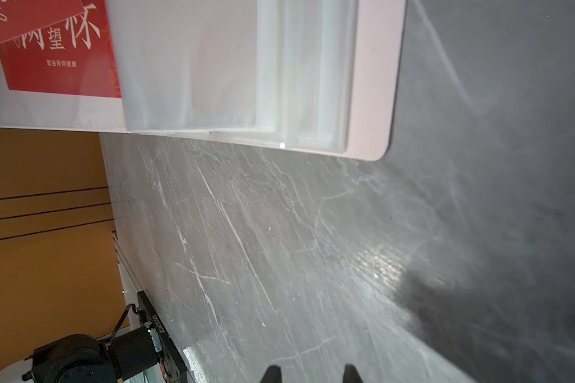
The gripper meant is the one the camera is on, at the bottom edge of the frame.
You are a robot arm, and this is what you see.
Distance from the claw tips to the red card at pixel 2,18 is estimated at 318 mm.
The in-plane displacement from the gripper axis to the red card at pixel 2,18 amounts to 230 mm left and 128 mm up.
